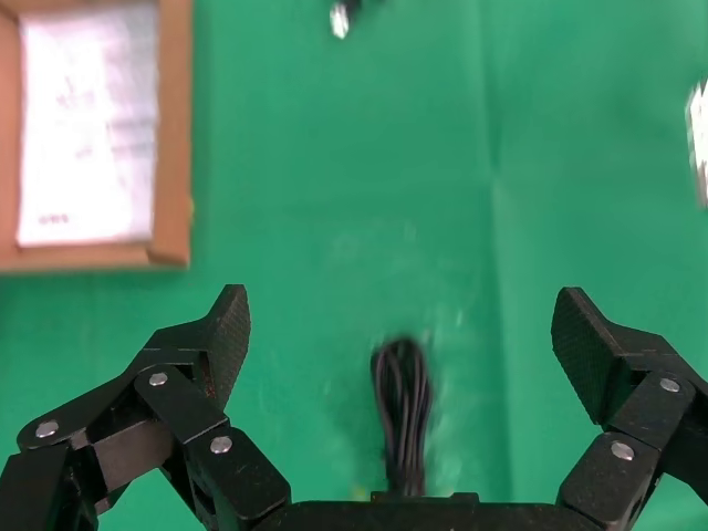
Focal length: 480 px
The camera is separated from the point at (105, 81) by 15.8in.
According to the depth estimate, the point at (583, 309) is 5.4in from the camera.
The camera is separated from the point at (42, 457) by 3.4in.
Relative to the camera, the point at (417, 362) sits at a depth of 13.2in.
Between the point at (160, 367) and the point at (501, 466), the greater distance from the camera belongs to the point at (501, 466).
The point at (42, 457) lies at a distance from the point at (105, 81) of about 15.5in.
